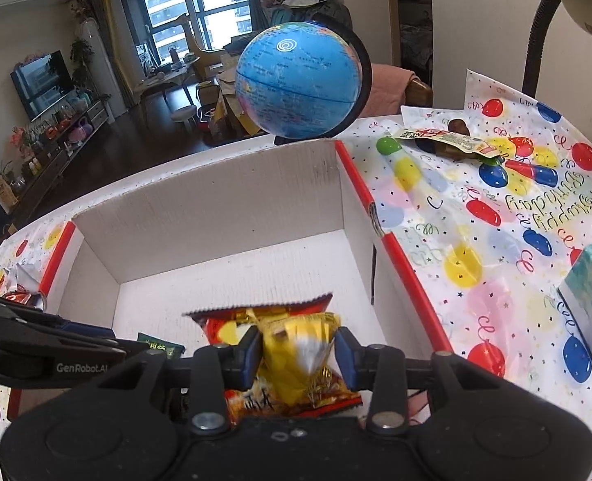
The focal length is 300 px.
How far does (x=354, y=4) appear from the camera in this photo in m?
1.457

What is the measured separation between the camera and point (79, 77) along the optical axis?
3030mm

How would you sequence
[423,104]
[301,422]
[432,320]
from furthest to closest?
1. [423,104]
2. [432,320]
3. [301,422]

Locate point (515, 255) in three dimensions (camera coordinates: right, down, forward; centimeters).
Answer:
(21.9, 1.1, 24.8)

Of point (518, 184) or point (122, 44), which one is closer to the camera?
point (518, 184)

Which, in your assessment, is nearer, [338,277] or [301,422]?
[301,422]

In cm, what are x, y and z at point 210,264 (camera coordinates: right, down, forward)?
(-9.2, 2.5, 32.1)

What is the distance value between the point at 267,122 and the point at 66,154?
350.5 cm

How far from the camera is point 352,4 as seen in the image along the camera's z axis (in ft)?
4.776

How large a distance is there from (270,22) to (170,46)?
5.230ft

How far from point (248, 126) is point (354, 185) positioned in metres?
1.846

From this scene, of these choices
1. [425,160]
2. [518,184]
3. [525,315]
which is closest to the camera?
[525,315]

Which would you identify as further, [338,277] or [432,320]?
[338,277]

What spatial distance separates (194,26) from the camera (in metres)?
3.579

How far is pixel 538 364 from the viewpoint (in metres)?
0.178

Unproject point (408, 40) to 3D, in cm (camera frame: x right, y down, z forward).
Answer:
(124.4, -229.4, 274.1)

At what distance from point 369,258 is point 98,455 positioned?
0.211 metres

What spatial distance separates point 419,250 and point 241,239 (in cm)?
18.1

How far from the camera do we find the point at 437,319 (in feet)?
0.419

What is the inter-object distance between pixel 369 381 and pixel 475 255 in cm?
22.6

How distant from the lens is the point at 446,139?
37.8 cm

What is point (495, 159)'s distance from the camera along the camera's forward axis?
35.5cm

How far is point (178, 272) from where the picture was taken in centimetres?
32.0
